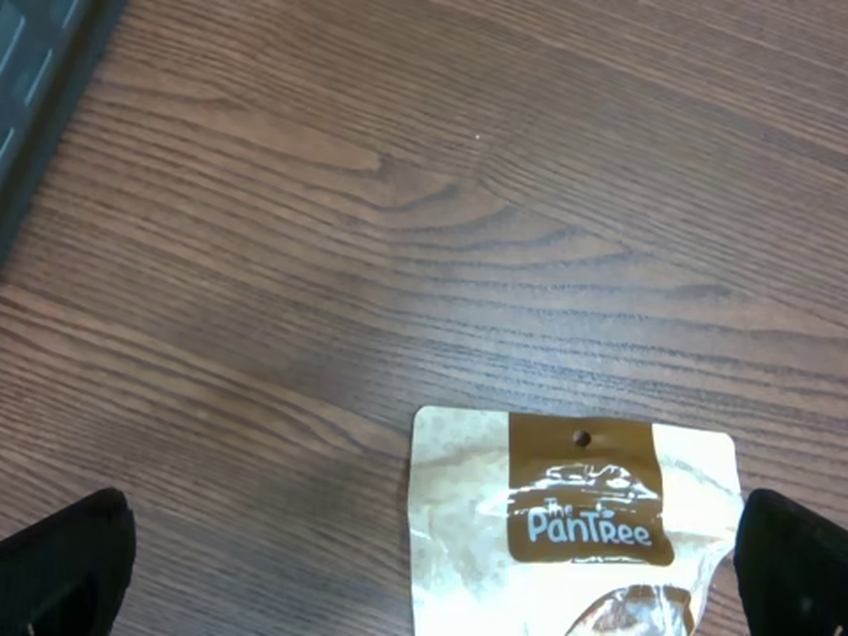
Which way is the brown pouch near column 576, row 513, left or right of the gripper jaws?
I'd say right.
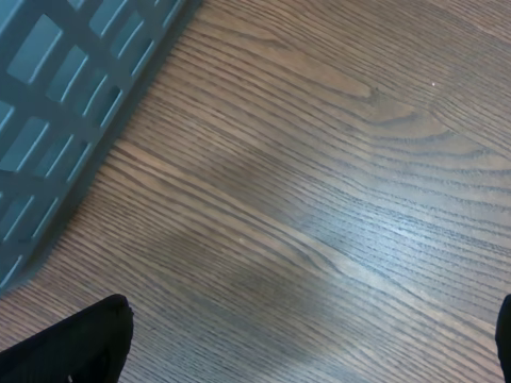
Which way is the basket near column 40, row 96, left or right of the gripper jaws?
I'd say left.
